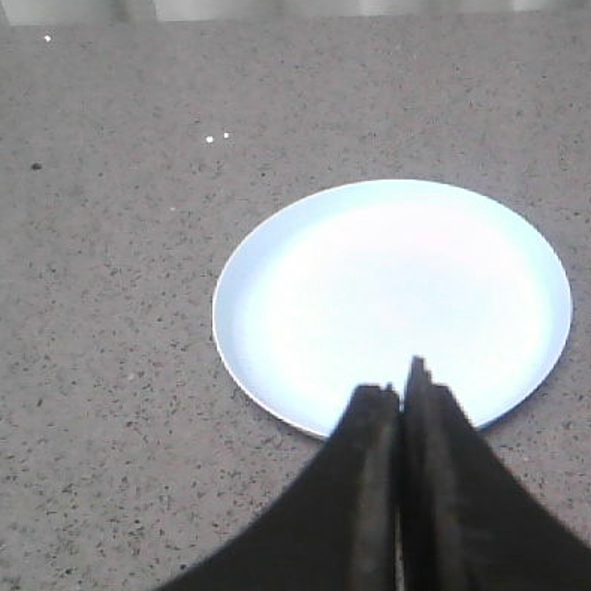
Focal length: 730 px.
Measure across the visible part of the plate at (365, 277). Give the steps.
Physical size ≈ 18.4 cm
Edges: (213, 317), (569, 293)
Apparent size = √((569 - 213)² + (317 - 293)²) = 357 px
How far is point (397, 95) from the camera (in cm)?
55.6
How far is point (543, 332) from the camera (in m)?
0.377
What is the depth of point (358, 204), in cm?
44.8
